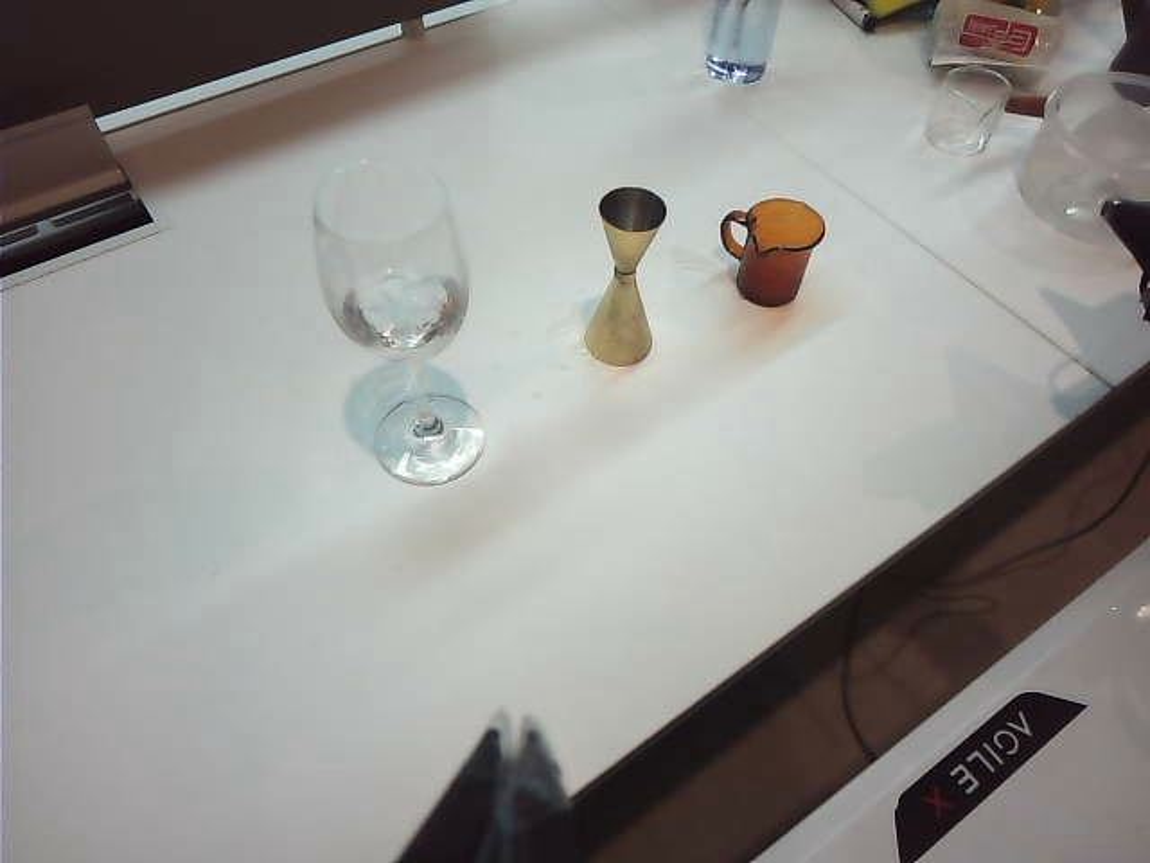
<question>Hit the cup from its left side, as seen in the image: would it move toward the picture's middle?</question>
<answer>No.</answer>
<question>From the viewpoint of someone looking out from the camera, is the cup on their right or left?</question>
<answer>Right.</answer>
